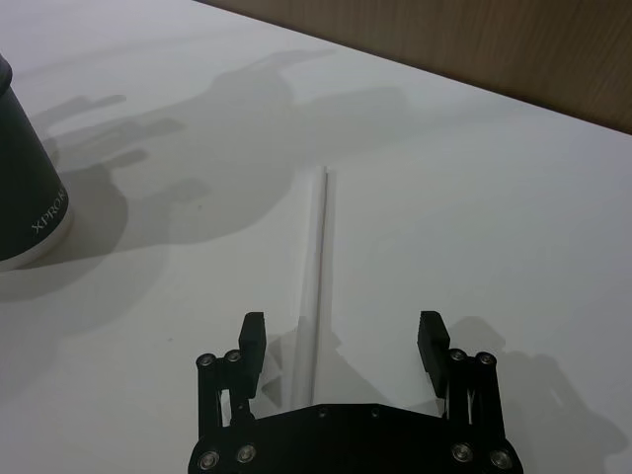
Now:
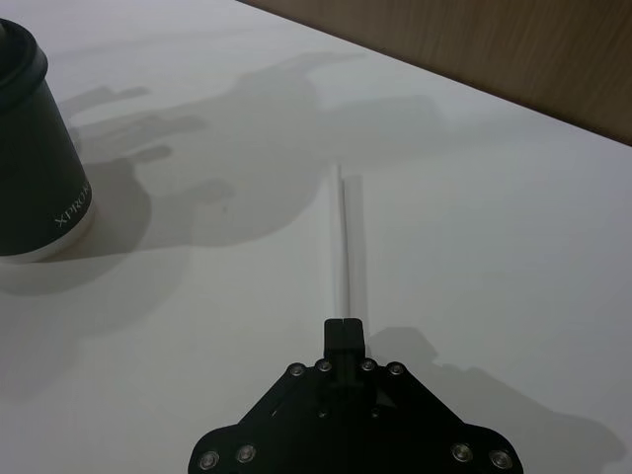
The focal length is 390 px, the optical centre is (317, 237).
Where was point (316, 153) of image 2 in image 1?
[289, 149]
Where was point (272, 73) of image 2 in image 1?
[245, 74]
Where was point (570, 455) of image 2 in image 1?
[538, 423]
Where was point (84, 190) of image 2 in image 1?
[60, 196]
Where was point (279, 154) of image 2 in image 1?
[253, 152]
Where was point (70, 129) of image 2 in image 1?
[45, 139]
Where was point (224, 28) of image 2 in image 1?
[198, 33]
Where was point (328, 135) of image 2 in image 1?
[301, 131]
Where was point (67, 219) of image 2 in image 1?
[44, 225]
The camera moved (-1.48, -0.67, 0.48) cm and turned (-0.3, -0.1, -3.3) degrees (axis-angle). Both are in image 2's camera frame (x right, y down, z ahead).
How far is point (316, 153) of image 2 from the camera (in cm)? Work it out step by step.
Same point in image 1: (289, 149)
Lens distortion: small
With the camera's turn undone = (289, 149) rotated by (0.3, 0.1, 3.3) degrees = (295, 145)
Disparity in x = 295 - 316 = -21 px
Pixels from centre = 295 - 317 = -22 px
Depth = (focal length · move right - pixels from centre · move ahead) / disparity = (390 · (-1.48) - (-22) · 0.48) / (-21) = (-577.2 - (-10.56)) / (-21) = -566.64 / (-21) = 27.0 cm
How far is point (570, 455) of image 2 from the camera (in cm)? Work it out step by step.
Same point in image 1: (538, 423)
Lens distortion: small
With the camera's turn undone = (538, 423) rotated by (0.3, 0.1, 3.3) degrees = (527, 433)
Disparity in x = 527 - 570 = -43 px
Pixels from centre = 527 - 317 = 210 px
Depth = (focal length · move right - pixels from centre · move ahead) / disparity = (390 · (-1.48) - 210 · 0.48) / (-43) = (-577.2 - 100.8) / (-43) = -678 / (-43) = 15.8 cm
